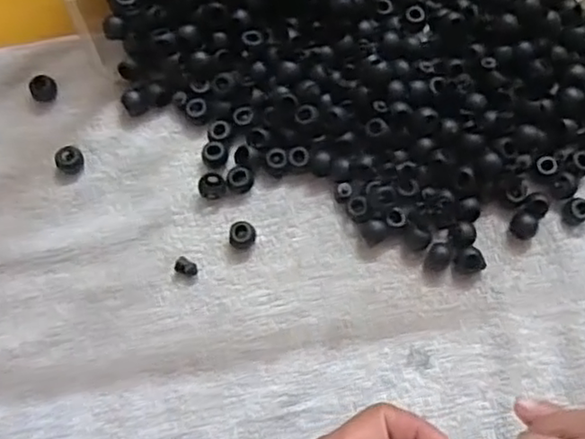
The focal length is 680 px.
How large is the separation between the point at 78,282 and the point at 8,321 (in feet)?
0.136

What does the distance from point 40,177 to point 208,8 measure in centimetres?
13.7

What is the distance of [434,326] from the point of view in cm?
36.6

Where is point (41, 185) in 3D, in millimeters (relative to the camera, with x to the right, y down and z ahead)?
(-144, -19, 399)

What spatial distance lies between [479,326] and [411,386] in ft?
0.164

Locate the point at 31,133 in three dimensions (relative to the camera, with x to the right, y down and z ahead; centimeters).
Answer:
(-15.5, -5.1, 41.0)

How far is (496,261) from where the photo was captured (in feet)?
1.238

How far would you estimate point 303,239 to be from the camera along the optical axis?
0.385m

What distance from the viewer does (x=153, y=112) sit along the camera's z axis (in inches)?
16.20

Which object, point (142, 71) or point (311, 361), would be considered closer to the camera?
point (311, 361)

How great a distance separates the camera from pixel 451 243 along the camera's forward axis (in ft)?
1.221

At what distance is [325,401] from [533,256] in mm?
142

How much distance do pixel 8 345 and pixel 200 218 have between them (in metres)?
0.122

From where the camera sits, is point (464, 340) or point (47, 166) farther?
point (47, 166)

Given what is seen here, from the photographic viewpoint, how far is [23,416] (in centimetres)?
36.3

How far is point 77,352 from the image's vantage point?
370mm

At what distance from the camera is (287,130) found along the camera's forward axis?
1.281 ft

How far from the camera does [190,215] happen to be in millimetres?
392

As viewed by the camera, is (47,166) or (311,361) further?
(47,166)

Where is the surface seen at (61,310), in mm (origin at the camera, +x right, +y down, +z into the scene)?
(-127, 50, 379)

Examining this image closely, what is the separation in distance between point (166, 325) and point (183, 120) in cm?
12.0
